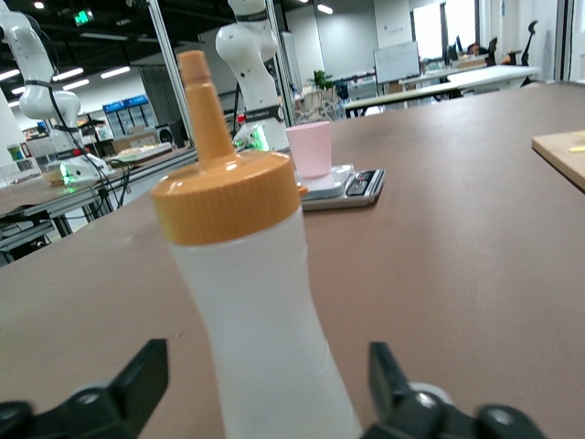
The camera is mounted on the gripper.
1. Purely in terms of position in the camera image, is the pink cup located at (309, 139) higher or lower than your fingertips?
The pink cup located at (309, 139) is higher in the camera image.
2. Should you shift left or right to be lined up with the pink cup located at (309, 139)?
Right, as far as I can tell.
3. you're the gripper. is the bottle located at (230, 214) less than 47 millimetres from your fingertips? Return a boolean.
False
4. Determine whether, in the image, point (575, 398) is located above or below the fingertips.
Point (575, 398) appears below the fingertips in the image.
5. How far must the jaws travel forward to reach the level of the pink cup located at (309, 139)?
Around 41.5 centimetres forward.
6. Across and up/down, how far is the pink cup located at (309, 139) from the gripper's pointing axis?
Go 3.8 centimetres right and 14.2 centimetres up.
